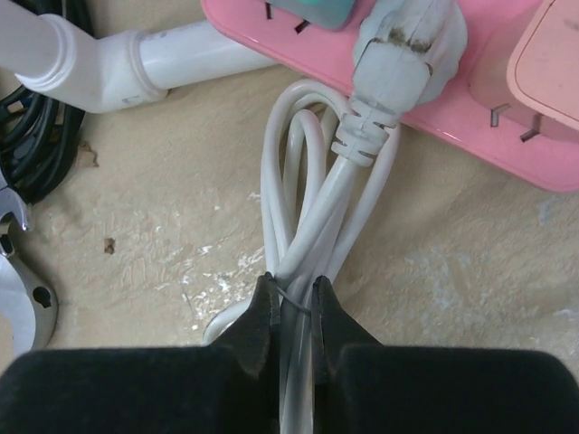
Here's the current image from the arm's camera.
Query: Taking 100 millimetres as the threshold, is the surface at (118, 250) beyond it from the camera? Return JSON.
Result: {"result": true}
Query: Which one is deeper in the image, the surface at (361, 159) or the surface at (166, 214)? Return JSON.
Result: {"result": "surface at (166, 214)"}
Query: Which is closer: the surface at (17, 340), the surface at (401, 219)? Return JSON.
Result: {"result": "surface at (401, 219)"}
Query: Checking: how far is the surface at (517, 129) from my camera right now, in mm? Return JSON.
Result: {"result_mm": 125}
